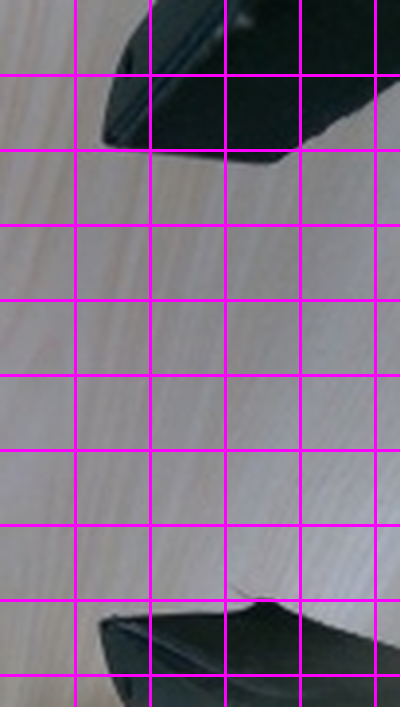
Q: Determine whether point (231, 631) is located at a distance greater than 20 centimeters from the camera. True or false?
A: False.
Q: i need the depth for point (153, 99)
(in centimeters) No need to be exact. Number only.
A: 9
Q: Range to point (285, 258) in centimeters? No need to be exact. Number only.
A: 18
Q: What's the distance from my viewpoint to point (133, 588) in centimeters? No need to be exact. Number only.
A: 22
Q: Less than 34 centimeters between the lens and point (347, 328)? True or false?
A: True.
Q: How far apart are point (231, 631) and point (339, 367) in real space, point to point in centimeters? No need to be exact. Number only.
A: 10
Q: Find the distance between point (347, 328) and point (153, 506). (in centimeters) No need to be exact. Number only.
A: 7
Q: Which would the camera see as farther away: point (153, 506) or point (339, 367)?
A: point (153, 506)
